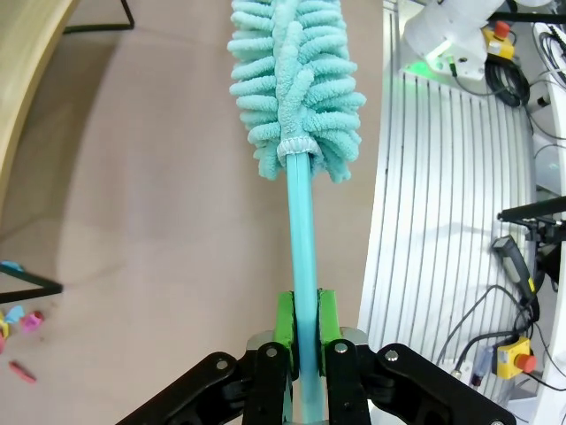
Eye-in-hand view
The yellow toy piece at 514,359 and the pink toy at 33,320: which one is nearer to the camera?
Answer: the pink toy
